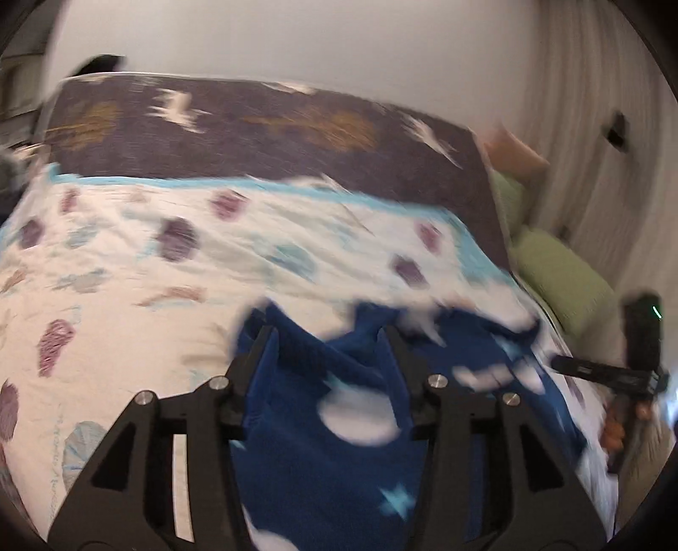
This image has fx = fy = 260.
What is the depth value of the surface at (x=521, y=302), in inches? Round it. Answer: 25in
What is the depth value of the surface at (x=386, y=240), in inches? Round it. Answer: 26in
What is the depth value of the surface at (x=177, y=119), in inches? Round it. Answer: 25in
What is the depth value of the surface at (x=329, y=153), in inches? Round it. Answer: 30in
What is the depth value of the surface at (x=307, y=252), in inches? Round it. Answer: 22in
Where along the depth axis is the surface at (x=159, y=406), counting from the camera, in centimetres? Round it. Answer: 6cm
